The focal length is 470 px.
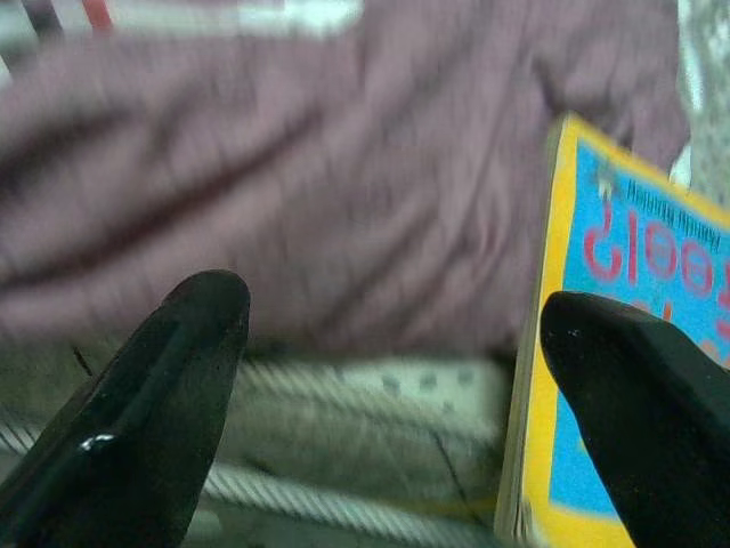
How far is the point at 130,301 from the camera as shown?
0.105m

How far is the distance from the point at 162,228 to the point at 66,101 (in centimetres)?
3.1

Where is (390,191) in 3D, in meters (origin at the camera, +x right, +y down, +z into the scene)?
(0.006, -0.022, 0.125)

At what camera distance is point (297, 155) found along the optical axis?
115 mm

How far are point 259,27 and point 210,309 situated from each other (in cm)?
9.0

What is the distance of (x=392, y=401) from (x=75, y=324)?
0.340ft

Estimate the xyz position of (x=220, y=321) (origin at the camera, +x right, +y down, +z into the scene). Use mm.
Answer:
(-26, 8, 82)

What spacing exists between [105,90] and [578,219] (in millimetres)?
168

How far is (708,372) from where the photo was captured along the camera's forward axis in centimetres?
6.4

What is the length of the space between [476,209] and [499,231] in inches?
0.67

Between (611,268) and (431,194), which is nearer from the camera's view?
(431,194)

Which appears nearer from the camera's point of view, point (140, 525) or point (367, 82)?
point (140, 525)

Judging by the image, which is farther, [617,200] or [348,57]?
[617,200]

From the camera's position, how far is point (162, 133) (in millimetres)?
102

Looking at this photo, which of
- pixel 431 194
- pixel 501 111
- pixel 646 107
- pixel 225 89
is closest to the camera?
pixel 225 89

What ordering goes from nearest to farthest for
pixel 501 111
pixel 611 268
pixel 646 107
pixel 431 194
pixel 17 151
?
1. pixel 17 151
2. pixel 431 194
3. pixel 501 111
4. pixel 611 268
5. pixel 646 107

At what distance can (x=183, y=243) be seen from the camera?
10.6 cm

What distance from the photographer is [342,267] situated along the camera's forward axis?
0.123 m

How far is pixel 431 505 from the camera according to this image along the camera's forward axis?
0.604 ft

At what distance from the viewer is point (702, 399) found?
0.059 metres

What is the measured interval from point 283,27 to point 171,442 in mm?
117

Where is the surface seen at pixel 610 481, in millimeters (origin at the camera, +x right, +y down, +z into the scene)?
(41, 35, 78)

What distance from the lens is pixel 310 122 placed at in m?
0.118
